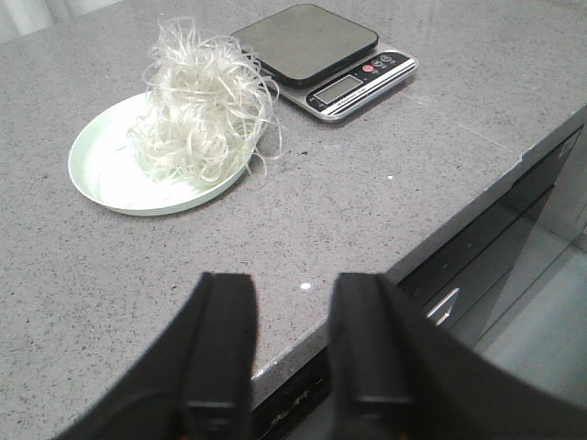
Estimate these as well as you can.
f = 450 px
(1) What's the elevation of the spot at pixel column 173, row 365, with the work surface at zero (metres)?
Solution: 0.220 m
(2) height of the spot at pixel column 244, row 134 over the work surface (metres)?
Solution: 0.043 m
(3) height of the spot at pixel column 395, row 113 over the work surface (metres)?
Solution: 0.000 m
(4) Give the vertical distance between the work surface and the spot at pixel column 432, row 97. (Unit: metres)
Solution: 0.000 m
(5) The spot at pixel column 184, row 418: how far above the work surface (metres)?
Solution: 0.220 m
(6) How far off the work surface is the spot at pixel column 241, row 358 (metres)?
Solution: 0.217 m
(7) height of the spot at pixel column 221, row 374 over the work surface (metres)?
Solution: 0.219 m
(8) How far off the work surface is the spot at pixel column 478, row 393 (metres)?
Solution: 0.223 m
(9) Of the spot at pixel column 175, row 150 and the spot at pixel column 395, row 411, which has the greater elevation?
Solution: The spot at pixel column 395, row 411
